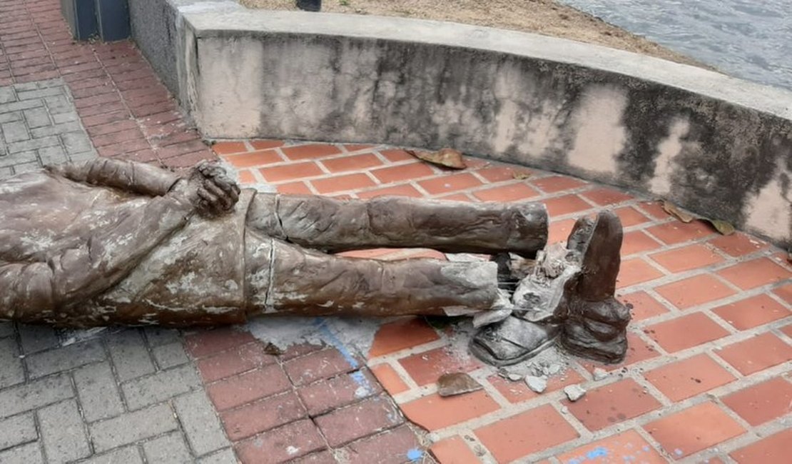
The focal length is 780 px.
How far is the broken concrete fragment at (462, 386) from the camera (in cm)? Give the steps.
Edges: (437, 393), (481, 384)
Actual span ~ 15.3 cm
Span in the image = sqrt((481 - 437)**2 + (393 - 384)**2) = 45 px
Depth = focal length * actual span / span in the image = 780 * 15.3 / 45 = 265.2 cm
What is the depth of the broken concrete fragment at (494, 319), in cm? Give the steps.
Edges: (472, 322), (512, 310)
Actual span ~ 15.0 cm
Span in the image = sqrt((512 - 472)**2 + (322 - 310)**2) = 42 px
Depth = focal length * actual span / span in the image = 780 * 15.0 / 42 = 278.6 cm
